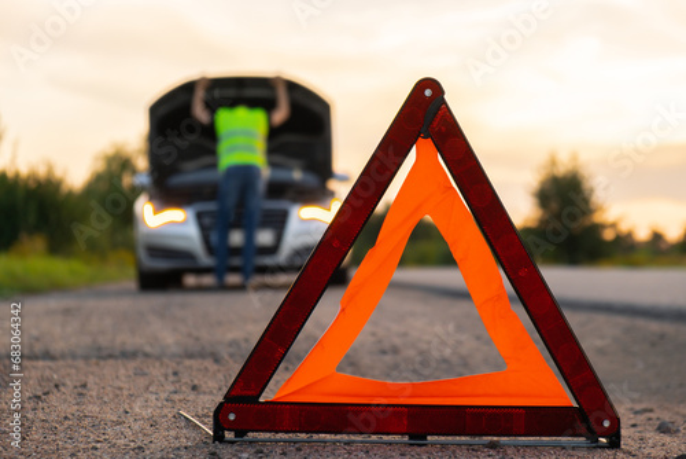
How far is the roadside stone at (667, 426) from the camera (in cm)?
301.0
